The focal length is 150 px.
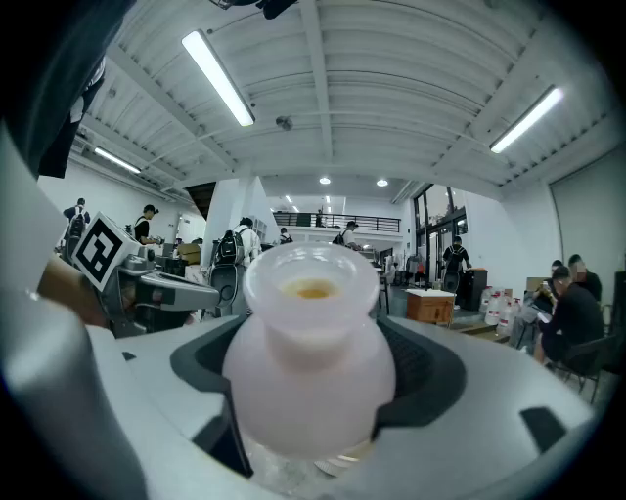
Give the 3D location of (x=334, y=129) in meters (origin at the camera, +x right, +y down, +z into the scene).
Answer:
(0.272, -1.611, 1.688)

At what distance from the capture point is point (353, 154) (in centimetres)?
214.5

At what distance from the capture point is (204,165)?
99.57 inches

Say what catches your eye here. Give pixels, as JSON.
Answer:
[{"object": "frosted container", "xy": [311, 332]}]

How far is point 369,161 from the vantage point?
2113mm

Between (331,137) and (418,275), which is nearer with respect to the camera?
(331,137)

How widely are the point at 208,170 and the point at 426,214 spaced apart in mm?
7500

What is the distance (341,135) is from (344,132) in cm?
6.8

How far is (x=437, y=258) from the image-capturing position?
4.42 m

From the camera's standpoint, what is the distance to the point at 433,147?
1.58 meters

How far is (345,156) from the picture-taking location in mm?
2176

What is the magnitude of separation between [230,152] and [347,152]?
2103 millimetres

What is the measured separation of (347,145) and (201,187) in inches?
146.85

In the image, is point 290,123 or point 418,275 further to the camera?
point 418,275

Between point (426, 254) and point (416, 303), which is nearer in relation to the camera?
point (416, 303)

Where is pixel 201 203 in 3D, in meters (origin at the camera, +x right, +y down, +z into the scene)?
(-3.315, -1.285, 3.618)

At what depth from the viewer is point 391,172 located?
2.09 metres

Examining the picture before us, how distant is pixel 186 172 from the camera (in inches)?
107.48
